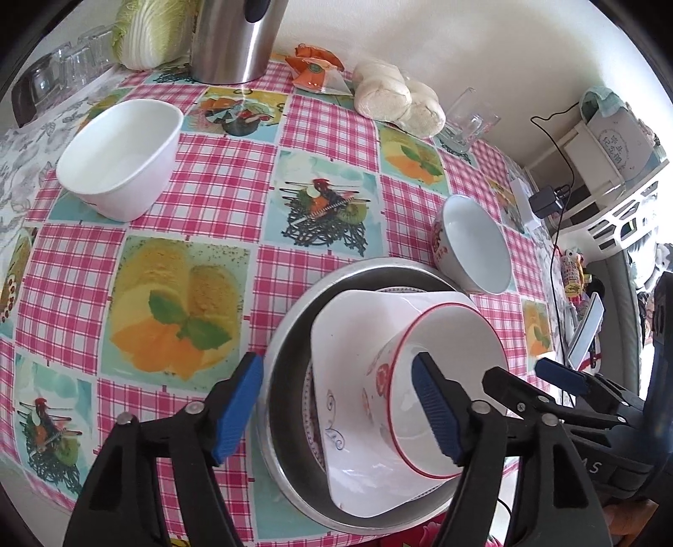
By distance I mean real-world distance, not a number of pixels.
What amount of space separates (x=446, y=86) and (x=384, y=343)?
601 mm

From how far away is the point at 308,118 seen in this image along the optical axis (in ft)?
0.904

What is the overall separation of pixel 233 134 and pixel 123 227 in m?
0.152

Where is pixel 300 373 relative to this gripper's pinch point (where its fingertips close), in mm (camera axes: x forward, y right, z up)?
(27, -22, -19)

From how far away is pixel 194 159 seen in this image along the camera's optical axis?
20.7cm

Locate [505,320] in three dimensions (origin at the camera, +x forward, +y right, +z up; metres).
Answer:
(0.298, 0.233, -0.043)

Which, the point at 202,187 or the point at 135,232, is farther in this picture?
the point at 202,187

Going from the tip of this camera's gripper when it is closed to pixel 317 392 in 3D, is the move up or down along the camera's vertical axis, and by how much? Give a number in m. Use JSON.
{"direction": "down", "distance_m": 0.031}

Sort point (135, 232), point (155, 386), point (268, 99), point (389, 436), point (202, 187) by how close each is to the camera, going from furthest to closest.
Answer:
point (268, 99)
point (202, 187)
point (135, 232)
point (155, 386)
point (389, 436)

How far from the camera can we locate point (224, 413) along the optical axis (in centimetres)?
7.1

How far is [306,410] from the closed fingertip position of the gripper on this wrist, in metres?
0.050

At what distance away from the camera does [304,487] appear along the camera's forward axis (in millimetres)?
131

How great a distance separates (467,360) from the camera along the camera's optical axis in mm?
179

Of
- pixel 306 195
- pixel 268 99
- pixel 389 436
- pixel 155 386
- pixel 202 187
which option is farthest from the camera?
pixel 268 99

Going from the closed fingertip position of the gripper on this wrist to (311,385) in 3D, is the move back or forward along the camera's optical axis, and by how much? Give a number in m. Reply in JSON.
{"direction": "forward", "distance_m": 0.027}

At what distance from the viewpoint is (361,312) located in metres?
0.179

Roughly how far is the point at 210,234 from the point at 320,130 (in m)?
0.191

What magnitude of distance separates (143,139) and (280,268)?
199 mm

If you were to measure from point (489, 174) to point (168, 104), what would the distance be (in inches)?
21.51

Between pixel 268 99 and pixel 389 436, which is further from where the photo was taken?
pixel 268 99

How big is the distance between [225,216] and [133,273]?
0.094 metres

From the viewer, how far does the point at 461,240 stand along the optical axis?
0.866 feet

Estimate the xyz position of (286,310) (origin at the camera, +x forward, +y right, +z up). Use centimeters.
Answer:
(19.8, -3.8, -1.7)

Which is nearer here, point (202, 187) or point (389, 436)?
point (389, 436)

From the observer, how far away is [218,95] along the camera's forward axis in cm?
24.3

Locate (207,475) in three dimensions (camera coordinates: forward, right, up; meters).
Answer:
(0.047, -0.032, -0.047)

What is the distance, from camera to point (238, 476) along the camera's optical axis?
0.142m
